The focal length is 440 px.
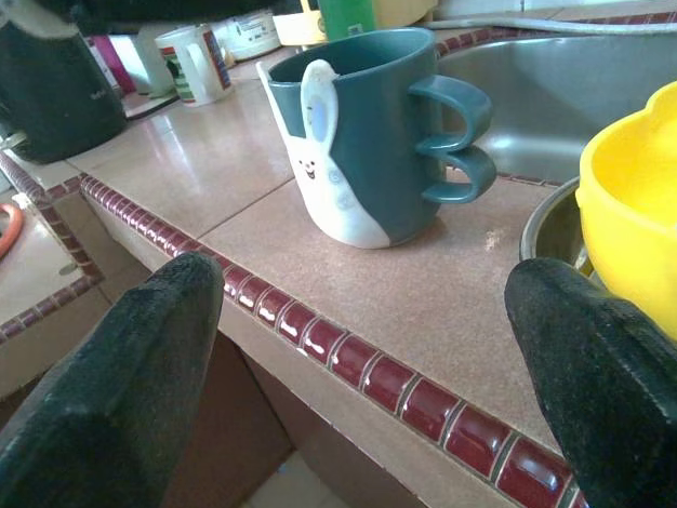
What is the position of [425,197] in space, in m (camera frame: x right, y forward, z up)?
(0.040, 0.201, 0.026)

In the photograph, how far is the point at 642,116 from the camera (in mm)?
161

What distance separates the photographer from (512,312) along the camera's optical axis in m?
0.097

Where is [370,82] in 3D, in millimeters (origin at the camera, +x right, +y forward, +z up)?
(12, 165, 65)

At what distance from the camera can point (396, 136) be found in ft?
0.591

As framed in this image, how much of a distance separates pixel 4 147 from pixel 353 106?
1.854 feet

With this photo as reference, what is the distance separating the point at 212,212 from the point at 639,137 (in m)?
0.262

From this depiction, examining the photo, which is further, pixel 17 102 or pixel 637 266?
pixel 17 102

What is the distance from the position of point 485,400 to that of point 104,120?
1.990 feet

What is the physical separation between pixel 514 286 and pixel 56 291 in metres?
0.559

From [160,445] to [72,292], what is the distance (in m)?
0.527

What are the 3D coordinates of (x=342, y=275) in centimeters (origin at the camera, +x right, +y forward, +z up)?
(0.2, 22.3, -1.1)

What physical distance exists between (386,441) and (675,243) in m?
0.123

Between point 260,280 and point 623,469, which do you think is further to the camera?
point 260,280

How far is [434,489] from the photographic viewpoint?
0.166 meters

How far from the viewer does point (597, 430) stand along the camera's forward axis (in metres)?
0.068

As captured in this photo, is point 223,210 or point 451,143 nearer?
point 451,143

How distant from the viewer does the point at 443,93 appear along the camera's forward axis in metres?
0.168

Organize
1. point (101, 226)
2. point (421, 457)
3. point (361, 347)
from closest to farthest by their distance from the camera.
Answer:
point (421, 457)
point (361, 347)
point (101, 226)

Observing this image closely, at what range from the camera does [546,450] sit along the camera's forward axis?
5.16 inches

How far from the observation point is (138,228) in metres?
0.344

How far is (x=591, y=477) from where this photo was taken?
0.070m

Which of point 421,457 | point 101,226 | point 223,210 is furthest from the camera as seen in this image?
point 101,226
